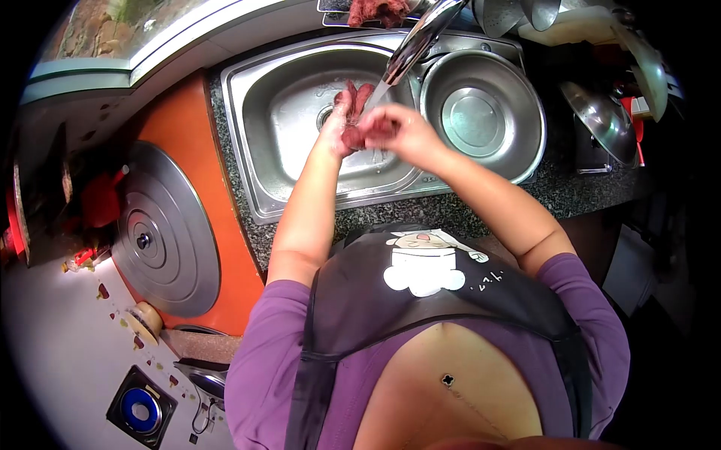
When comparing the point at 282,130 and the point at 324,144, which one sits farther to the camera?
the point at 282,130

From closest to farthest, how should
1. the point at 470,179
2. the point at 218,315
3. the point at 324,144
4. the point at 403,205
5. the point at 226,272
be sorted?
the point at 470,179 → the point at 324,144 → the point at 403,205 → the point at 226,272 → the point at 218,315

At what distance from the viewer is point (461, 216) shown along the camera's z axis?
56.1cm

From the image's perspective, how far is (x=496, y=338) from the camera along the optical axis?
170mm

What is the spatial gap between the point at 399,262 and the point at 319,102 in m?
0.60

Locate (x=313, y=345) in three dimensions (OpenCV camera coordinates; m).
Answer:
(-0.033, 0.098, 0.180)

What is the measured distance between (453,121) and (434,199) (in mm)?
235

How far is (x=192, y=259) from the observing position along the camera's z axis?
0.59 meters

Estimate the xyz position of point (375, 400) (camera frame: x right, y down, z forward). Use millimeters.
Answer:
(20, 140, 154)

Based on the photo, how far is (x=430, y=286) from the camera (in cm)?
22.7

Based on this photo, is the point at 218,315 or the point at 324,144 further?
the point at 218,315

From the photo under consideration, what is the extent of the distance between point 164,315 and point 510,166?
1.41 metres

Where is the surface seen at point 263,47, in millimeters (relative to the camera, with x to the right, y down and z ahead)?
(-211, -442, 395)

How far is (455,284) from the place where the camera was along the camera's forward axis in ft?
0.73

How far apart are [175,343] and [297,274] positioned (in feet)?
3.55

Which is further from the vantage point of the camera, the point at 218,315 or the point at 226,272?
the point at 218,315

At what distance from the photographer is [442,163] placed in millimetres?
293

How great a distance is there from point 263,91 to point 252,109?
0.06 m

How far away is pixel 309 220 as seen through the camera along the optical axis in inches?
14.41

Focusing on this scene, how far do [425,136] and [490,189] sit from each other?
0.376ft

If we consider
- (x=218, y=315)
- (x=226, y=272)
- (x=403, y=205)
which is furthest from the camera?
(x=218, y=315)

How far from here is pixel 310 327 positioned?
198mm

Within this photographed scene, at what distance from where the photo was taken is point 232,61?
1.314 feet
